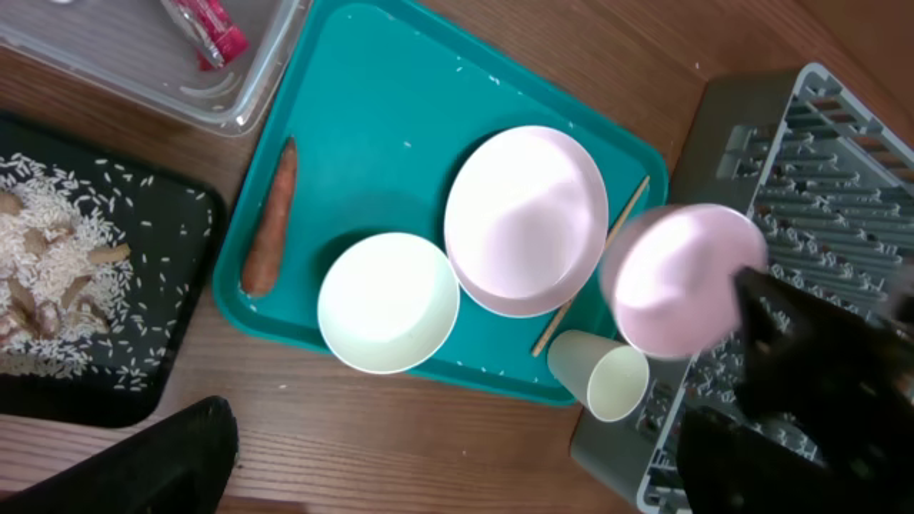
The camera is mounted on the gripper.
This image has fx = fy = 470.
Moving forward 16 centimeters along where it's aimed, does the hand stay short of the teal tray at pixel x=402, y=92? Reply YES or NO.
YES

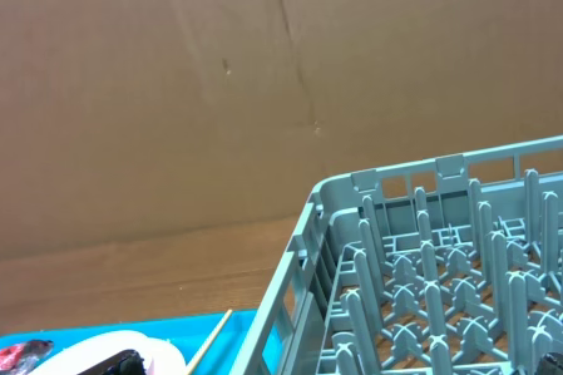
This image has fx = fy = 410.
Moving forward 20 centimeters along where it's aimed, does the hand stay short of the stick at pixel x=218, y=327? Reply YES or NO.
YES

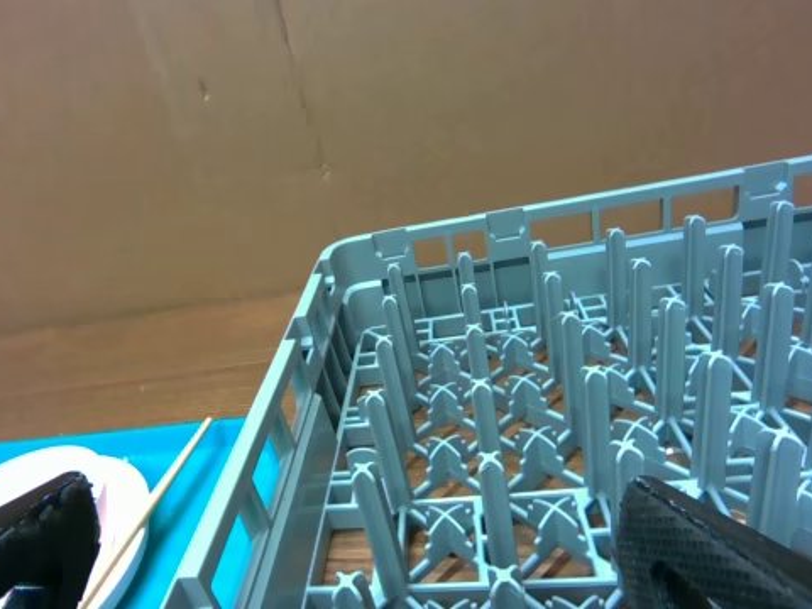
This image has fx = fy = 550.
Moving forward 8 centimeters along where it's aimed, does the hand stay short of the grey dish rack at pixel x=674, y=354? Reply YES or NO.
YES

